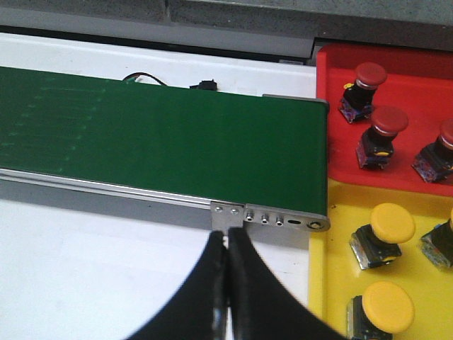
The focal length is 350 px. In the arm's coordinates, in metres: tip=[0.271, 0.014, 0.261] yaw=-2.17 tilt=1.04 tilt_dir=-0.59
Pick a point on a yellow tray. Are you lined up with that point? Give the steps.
Yellow tray: pixel (337, 278)
Spot straight below the gripper: below the image
Error right in the image ≈ 0.100 m
Error up in the image ≈ 0.083 m
Image right, in the arm's axes = (cos(yaw), sin(yaw)) = (cos(-2.17), sin(-2.17)) = (-0.564, -0.826)
Image up, in the arm's axes = (-sin(yaw), cos(yaw)) = (0.826, -0.564)
Move = error right × image right + error up × image up = 0.100 × (-0.564, -0.826) + 0.083 × (0.826, -0.564) = (0.012, -0.129) m
New position = tip + move = (0.271, 0.014) + (0.012, -0.129) = (0.283, -0.115) m
Distance to move = √(0.012² + (-0.129)²) = 0.130 m
Lined up (within 0.02 m)? 0.130 ≥ 0.02, so no
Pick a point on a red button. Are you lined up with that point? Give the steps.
Red button: pixel (371, 74)
Spot straight below the gripper: below the image
Error right in the image ≈ 0.168 m
Error up in the image ≈ 0.296 m
Image right, in the arm's axes = (cos(yaw), sin(yaw)) = (cos(-2.17), sin(-2.17)) = (-0.564, -0.826)
Image up, in the arm's axes = (-sin(yaw), cos(yaw)) = (0.826, -0.564)
Move = error right × image right + error up × image up = 0.168 × (-0.564, -0.826) + 0.296 × (0.826, -0.564) = (0.150, -0.306) m
New position = tip + move = (0.271, 0.014) + (0.150, -0.306) = (0.421, -0.292) m
Distance to move = √(0.150² + (-0.306)²) = 0.341 m
Lined up (within 0.02 m)? 0.341 ≥ 0.02, so no
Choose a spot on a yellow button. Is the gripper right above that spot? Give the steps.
Yellow button: pixel (387, 304)
Spot straight below the gripper: below the image
Error right in the image ≈ 0.113 m
Error up in the image ≈ 0.035 m
Image right, in the arm's axes = (cos(yaw), sin(yaw)) = (cos(-2.17), sin(-2.17)) = (-0.564, -0.826)
Image up, in the arm's axes = (-sin(yaw), cos(yaw)) = (0.826, -0.564)
Move = error right × image right + error up × image up = 0.113 × (-0.564, -0.826) + 0.035 × (0.826, -0.564) = (-0.035, -0.113) m
New position = tip + move = (0.271, 0.014) + (-0.035, -0.113) = (0.236, -0.099) m
Distance to move = √((-0.035)² + (-0.113)²) = 0.118 m
Lined up (within 0.02 m)? 0.118 ≥ 0.02, so no
